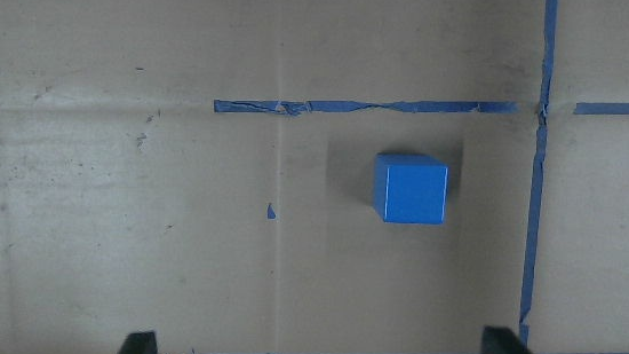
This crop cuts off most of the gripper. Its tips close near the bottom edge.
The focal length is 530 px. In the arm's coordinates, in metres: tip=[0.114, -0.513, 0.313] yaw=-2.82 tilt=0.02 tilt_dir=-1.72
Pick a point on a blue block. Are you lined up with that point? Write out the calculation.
Blue block: at (409, 183)
Spot straight below the gripper: (288, 182)
Error right in the picture ≈ 0.095 m
Error up in the picture ≈ 0.004 m
Picture right, in the arm's axes = (cos(yaw), sin(yaw)) = (cos(-2.82), sin(-2.82)) = (-0.949, -0.316)
Picture up, in the arm's axes = (-sin(yaw), cos(yaw)) = (0.316, -0.949)
Move = error right × picture right + error up × picture up = 0.095 × (-0.949, -0.316) + 0.004 × (0.316, -0.949) = (-0.089, -0.034) m
New position = tip + move = (0.114, -0.513) + (-0.089, -0.034) = (0.025, -0.547) m
Length of the move = √((-0.089)² + (-0.034)²) = 0.095 m
Lined up (within 0.02 m)? 0.095 ≥ 0.02, so no
